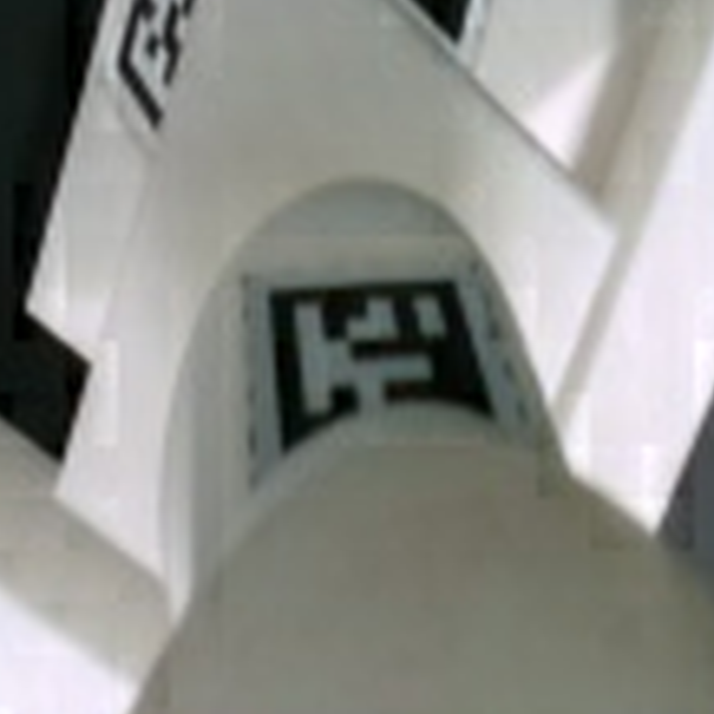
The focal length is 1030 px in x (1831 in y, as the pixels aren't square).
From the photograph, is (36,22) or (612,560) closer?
(612,560)

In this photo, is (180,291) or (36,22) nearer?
(180,291)

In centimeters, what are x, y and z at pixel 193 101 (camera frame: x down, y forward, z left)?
(-1.8, 13.2, 2.1)

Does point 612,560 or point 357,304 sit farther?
point 357,304

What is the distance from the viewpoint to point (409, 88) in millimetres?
133

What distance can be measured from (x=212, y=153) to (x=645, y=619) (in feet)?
0.263

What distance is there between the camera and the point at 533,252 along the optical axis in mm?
137

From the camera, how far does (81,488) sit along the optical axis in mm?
143

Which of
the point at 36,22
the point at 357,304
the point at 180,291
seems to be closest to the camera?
the point at 357,304

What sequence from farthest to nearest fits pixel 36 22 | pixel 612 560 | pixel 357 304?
pixel 36 22 > pixel 357 304 > pixel 612 560

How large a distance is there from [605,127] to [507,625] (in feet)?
0.424

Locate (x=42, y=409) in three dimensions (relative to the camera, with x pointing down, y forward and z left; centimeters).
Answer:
(0.6, 20.7, 6.2)

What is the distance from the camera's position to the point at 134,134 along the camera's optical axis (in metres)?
0.181

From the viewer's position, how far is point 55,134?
0.195 meters

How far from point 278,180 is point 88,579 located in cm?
7.8

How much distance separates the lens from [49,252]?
0.192 m

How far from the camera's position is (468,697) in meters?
0.063

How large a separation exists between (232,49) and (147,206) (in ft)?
0.053

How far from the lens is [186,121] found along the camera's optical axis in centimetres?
13.3

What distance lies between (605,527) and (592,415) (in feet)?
0.355

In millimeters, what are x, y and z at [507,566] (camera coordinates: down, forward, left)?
(8, 68, -10)

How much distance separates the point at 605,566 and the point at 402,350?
3.9 centimetres

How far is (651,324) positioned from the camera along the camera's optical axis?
17.3cm
